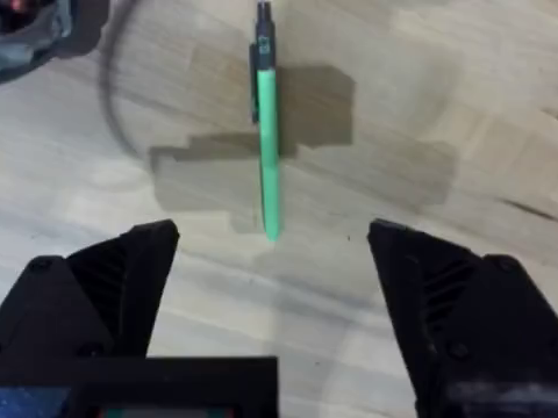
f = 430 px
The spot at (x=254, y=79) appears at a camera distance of 23.8 centimetres.
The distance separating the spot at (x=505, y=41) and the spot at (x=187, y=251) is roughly 23.3 centimetres.
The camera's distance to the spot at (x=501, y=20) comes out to 23.3 centimetres.
